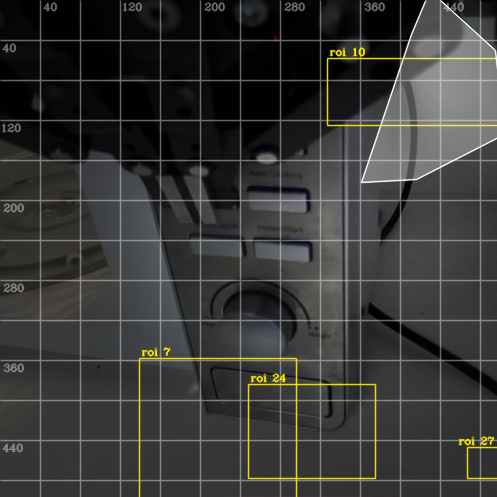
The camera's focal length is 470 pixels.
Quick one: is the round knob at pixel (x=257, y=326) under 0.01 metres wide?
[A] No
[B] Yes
A
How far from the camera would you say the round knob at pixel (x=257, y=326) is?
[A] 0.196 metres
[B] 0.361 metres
A
